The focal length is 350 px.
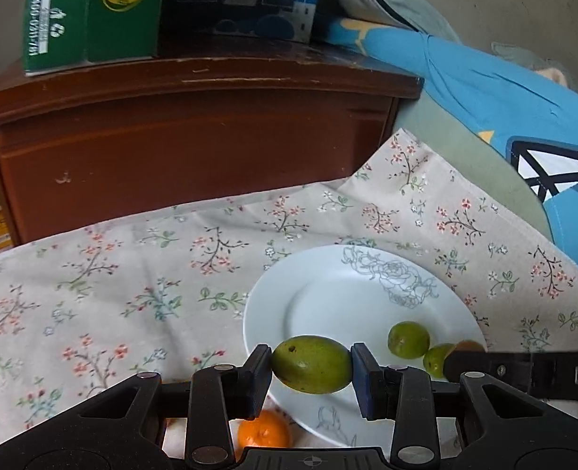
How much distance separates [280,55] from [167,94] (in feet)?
0.384

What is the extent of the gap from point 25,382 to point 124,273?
13.1 centimetres

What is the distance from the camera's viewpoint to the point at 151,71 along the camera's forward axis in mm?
246

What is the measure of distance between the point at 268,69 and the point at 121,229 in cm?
20.5

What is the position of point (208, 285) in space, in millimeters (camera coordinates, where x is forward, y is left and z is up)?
(293, 69, -42)

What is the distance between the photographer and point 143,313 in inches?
10.12

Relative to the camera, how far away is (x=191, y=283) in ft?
0.959

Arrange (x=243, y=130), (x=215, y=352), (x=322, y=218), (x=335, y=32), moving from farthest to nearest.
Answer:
(x=335, y=32), (x=322, y=218), (x=243, y=130), (x=215, y=352)

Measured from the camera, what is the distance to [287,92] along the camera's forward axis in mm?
332

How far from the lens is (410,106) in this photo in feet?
1.363

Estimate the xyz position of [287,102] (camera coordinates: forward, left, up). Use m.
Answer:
(0.341, 0.003, 0.135)

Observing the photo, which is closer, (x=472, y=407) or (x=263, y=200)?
(x=472, y=407)

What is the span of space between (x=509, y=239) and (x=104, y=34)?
41.2 centimetres

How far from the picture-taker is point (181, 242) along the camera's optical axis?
31.9 centimetres

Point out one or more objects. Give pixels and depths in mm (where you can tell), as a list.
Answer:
- white plate (337,291): 304 mm
- brown wooden cabinet (190,140): 318 mm
- orange mandarin (263,432): 174 mm
- green carton (87,3)
- blue cushion (525,116): 279 mm
- floral cloth (101,281): 275 mm

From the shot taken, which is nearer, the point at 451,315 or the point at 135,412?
the point at 135,412

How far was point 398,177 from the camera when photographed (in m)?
0.410

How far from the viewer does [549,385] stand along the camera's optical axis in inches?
3.72
